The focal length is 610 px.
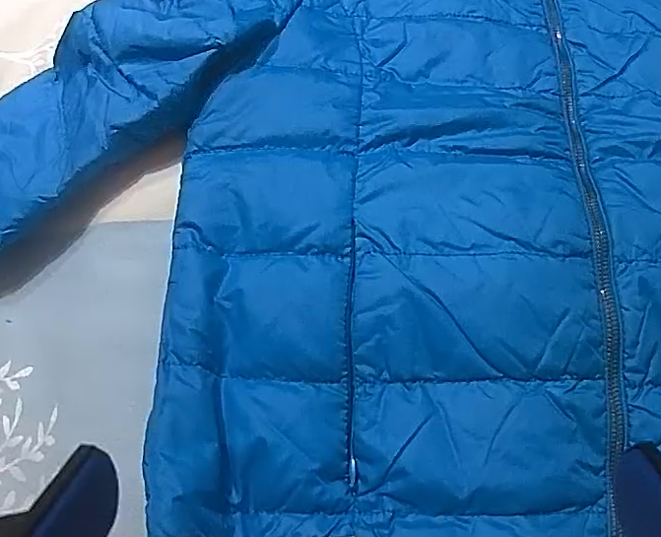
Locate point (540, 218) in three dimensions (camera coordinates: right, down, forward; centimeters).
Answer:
(10.6, -2.6, 29.6)

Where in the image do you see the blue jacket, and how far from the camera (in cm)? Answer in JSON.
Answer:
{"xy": [523, 270], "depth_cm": 28.4}

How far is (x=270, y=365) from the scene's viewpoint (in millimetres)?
287

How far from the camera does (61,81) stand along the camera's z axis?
1.335 feet

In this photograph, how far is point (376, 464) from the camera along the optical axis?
0.855 feet

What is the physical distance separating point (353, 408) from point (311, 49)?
0.224 meters

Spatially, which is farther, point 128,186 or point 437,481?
point 128,186

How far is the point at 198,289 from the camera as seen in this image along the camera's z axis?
30.1 cm

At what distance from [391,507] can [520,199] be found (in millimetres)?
166

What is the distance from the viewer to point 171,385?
27.6 cm

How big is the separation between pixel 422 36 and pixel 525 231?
15.9 cm

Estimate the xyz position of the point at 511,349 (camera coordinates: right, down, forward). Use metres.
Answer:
(0.083, 0.037, 0.270)

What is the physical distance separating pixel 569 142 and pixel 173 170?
0.772 feet

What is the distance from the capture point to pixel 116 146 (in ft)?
1.159

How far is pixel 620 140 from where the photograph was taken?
0.319 m

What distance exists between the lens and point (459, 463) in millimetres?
253
